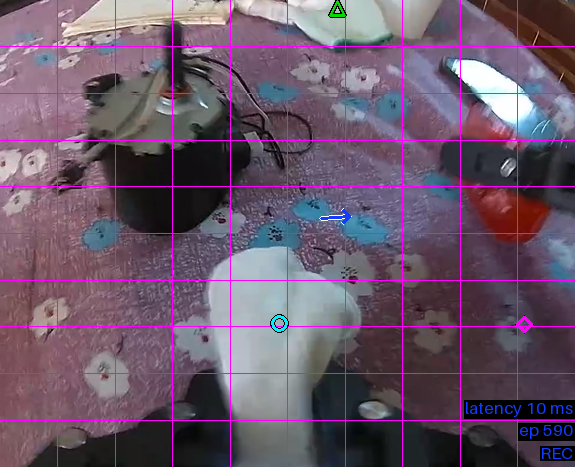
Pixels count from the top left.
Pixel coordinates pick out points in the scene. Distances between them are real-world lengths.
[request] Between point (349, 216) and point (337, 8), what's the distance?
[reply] About 213 millimeters.
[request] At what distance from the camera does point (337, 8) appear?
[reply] About 268 millimeters.
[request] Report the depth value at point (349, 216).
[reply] About 170 millimeters.
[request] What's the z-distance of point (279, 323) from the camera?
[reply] About 100 millimeters.
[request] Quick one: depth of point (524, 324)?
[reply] About 143 millimeters.
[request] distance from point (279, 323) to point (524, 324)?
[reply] About 126 millimeters.
